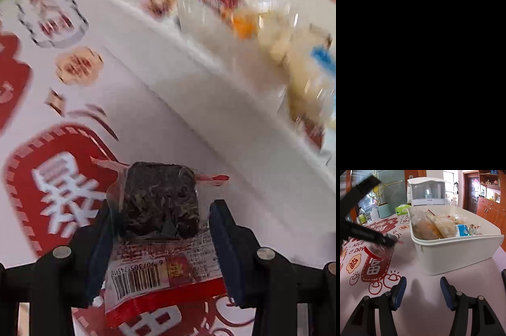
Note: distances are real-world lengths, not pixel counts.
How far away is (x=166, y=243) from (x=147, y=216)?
0.017 metres

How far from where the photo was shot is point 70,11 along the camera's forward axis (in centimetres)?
27.6

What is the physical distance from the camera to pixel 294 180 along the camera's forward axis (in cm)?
13.5

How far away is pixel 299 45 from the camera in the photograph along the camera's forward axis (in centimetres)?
15.7

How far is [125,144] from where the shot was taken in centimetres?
20.2

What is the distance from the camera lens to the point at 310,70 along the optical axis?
0.494 feet

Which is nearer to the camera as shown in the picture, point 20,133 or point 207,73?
point 207,73

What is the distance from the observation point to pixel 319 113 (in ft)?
0.538

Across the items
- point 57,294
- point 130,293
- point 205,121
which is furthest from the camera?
point 205,121

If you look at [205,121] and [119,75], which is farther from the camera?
[119,75]

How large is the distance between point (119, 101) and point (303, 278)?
201 millimetres

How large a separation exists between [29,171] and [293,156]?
19.5cm

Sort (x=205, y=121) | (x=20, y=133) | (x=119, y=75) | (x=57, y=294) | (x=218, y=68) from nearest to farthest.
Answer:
(x=57, y=294) → (x=218, y=68) → (x=205, y=121) → (x=20, y=133) → (x=119, y=75)

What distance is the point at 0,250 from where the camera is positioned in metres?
0.156

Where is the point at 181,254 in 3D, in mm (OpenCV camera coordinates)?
(7, 42, 114)

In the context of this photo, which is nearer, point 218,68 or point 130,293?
point 130,293

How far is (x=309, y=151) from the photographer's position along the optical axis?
111mm

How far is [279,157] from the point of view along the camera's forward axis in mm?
133

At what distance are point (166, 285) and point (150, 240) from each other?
0.024 metres

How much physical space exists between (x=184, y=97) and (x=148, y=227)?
0.104 metres

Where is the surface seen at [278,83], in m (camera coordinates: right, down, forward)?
(0.069, -0.051, 0.136)

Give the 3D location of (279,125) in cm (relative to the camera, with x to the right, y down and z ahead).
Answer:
(5.8, -2.1, 11.7)

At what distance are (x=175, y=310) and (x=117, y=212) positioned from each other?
9.3 cm
